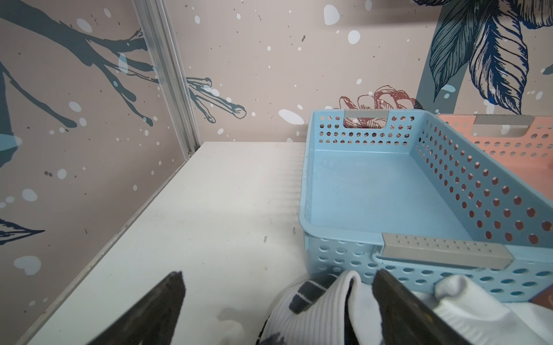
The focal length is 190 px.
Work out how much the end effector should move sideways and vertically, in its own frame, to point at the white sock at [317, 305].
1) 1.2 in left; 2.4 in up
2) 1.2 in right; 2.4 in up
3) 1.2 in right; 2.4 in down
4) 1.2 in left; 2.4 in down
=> 3
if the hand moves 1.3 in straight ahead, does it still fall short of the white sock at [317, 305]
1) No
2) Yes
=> 1
